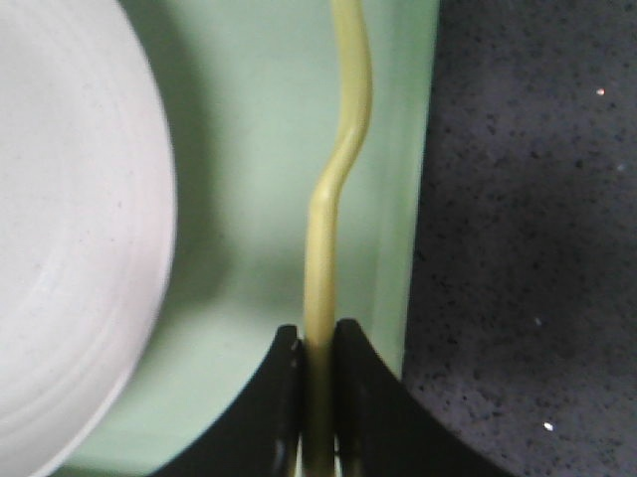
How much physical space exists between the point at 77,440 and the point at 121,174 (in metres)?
0.079

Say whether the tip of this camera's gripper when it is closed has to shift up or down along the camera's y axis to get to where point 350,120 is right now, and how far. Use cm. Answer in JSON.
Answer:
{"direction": "up", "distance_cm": 6.1}

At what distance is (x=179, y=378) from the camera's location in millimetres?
165

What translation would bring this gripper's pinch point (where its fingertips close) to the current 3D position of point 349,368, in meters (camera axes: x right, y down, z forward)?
(0.003, -0.006, -0.027)

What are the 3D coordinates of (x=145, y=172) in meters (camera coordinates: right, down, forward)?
(-0.051, -0.016, 0.147)

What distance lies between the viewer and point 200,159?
160 millimetres

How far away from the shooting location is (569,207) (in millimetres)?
162

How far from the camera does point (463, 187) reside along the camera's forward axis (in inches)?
6.39

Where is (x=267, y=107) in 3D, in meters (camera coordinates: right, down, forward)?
(-0.016, -0.039, 0.159)

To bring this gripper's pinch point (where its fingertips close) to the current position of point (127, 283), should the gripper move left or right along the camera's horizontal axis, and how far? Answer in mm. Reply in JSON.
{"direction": "left", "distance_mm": 60}

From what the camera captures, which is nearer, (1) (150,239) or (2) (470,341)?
(1) (150,239)

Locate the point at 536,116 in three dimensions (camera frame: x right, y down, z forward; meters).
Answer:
(0.072, -0.036, 0.160)

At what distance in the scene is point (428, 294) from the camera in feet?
0.542

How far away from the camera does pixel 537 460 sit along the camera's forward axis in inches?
6.63

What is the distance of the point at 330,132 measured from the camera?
0.522 feet

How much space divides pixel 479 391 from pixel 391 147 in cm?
8.7

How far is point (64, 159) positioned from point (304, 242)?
3.20 inches

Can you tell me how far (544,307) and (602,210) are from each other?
0.121 feet

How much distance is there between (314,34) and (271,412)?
12.1 cm

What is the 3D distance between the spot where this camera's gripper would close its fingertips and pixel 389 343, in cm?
4.4

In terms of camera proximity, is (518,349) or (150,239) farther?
(518,349)

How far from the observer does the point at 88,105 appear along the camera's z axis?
15.6 cm

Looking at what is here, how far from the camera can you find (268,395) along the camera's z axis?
0.268 ft

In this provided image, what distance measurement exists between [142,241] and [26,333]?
0.053 m
